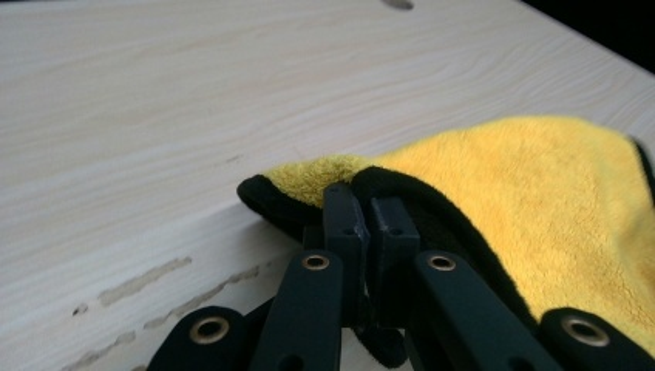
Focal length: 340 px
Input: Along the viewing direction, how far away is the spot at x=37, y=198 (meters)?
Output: 0.192 metres
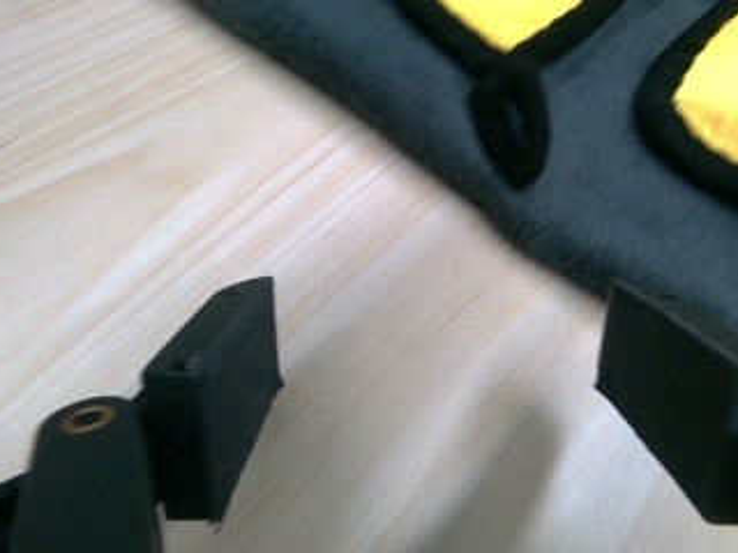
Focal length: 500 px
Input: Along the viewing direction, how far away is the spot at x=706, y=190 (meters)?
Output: 0.141 metres
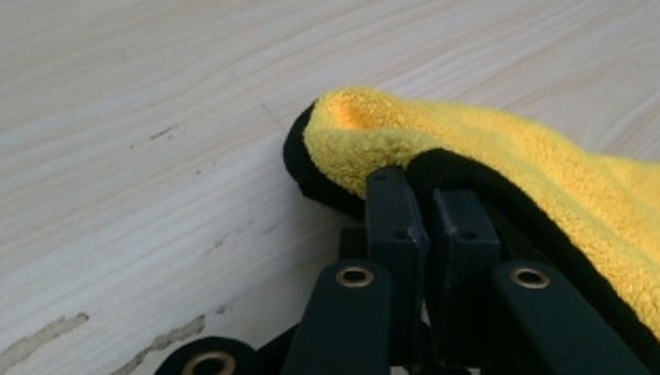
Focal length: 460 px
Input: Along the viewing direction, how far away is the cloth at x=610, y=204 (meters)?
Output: 0.190 metres
